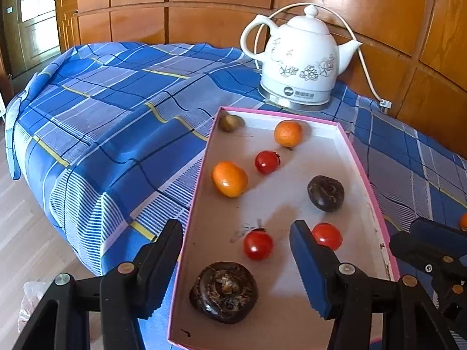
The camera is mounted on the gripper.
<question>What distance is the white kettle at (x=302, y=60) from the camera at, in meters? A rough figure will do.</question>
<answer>0.35 meters</answer>
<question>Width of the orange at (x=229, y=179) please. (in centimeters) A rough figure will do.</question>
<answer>4 centimeters</answer>
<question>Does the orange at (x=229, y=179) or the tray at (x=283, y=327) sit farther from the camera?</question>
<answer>the orange</answer>
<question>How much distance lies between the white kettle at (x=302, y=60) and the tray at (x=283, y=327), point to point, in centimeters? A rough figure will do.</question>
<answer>38 centimeters</answer>
